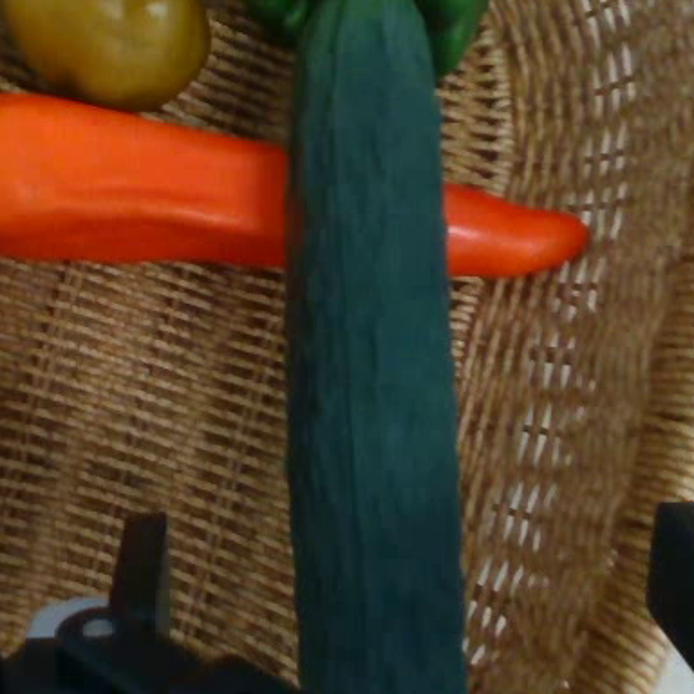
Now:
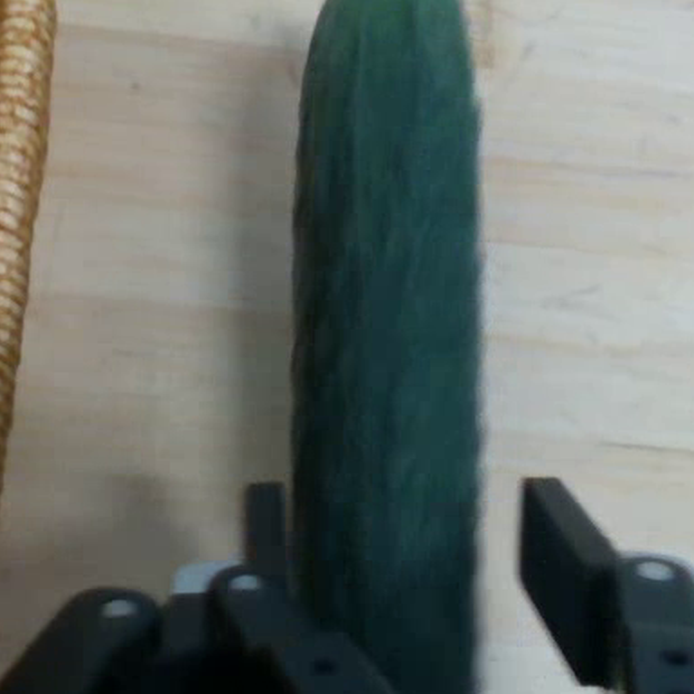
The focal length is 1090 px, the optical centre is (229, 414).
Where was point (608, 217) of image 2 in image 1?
out of view
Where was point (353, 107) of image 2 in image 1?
out of view
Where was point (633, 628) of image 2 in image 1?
on the gripper
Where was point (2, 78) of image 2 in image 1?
out of view
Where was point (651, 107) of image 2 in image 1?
out of view
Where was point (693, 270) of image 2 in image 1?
out of view
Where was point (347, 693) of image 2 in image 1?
on the gripper
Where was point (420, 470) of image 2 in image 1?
out of view
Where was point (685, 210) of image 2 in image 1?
out of view
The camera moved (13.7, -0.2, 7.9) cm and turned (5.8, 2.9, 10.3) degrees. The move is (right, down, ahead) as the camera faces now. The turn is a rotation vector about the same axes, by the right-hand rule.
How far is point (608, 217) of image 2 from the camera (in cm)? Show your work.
Match in image 1: out of view, so can't triangulate
Depth ≈ 27.6 cm
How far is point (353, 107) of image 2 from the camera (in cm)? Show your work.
Match in image 1: out of view, so can't triangulate
Depth ≈ 19.4 cm
